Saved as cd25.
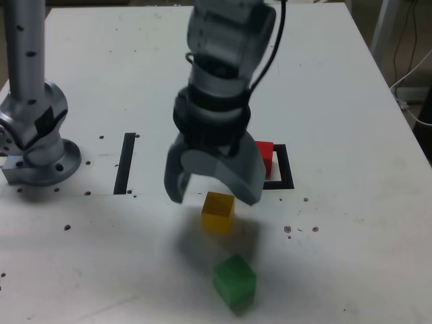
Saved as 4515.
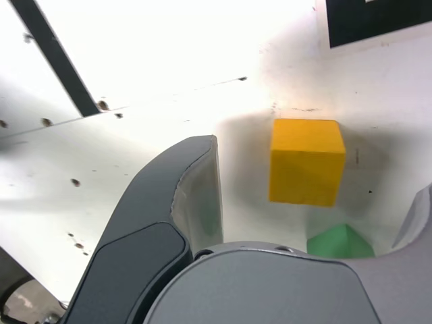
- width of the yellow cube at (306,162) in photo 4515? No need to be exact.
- 4 cm.
